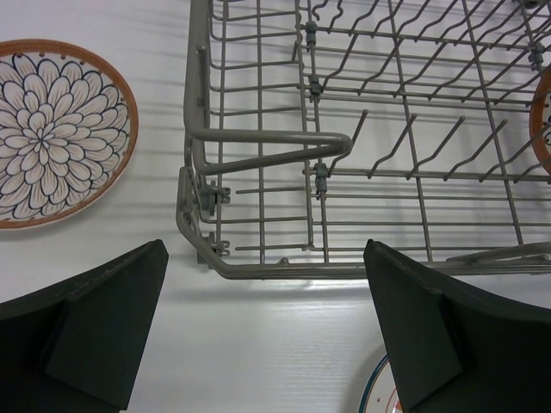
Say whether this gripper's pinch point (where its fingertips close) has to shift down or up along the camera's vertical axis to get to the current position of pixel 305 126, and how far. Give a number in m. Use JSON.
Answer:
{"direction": "up", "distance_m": 0.109}

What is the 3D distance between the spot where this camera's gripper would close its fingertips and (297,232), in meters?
0.201

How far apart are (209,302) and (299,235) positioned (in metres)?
0.110

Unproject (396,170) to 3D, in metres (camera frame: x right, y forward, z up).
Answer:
(0.133, 0.379, 0.041)

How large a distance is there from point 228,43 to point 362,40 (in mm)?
175

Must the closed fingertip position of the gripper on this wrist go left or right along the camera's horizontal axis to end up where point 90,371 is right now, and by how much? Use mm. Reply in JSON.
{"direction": "left", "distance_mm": 44}

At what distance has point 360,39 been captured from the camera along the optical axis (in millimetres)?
443

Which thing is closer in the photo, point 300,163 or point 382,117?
point 300,163

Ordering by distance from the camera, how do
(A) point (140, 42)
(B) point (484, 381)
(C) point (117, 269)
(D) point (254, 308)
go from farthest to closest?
1. (A) point (140, 42)
2. (D) point (254, 308)
3. (C) point (117, 269)
4. (B) point (484, 381)

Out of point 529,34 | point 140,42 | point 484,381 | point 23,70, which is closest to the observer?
point 484,381

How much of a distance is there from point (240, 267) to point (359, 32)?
367 millimetres

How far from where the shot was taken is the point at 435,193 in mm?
387

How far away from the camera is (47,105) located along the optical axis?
0.360m

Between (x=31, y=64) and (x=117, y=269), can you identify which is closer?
(x=117, y=269)

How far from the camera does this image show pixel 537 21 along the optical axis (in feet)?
1.652

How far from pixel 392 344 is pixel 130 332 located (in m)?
0.089

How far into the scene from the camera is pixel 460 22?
0.464 metres

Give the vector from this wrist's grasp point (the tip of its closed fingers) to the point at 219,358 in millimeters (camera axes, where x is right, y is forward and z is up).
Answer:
(-47, 158, -120)

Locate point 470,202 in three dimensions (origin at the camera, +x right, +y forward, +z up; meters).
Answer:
(0.223, 0.390, 0.005)

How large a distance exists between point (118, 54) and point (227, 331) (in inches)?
13.27

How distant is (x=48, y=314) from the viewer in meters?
0.073

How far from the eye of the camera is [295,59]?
0.418 meters

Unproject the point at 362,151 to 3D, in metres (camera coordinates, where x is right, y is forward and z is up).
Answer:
(0.098, 0.391, 0.064)

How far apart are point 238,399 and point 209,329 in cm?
6.6

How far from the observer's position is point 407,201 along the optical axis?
1.243 ft

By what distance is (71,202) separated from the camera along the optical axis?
32.6 centimetres
